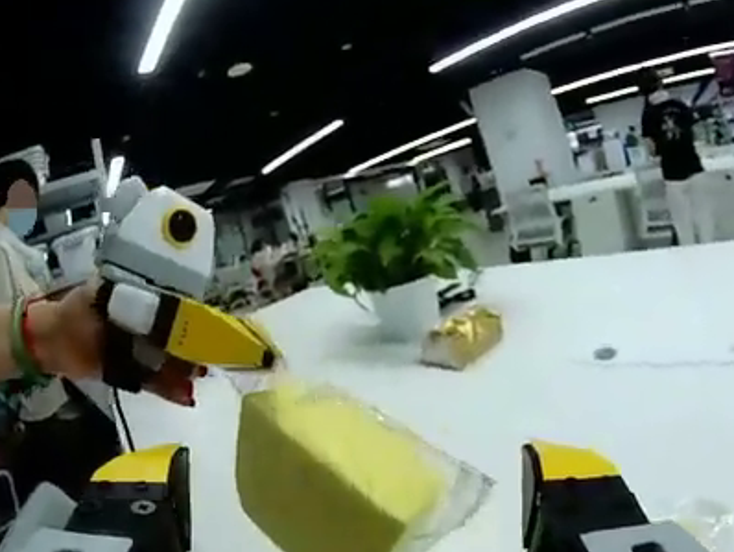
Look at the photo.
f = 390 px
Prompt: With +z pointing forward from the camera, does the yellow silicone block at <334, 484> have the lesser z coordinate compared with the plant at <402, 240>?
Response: yes

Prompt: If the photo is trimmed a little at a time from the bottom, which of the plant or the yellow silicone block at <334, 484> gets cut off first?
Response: the yellow silicone block

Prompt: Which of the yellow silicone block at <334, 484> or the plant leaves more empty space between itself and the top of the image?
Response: the yellow silicone block

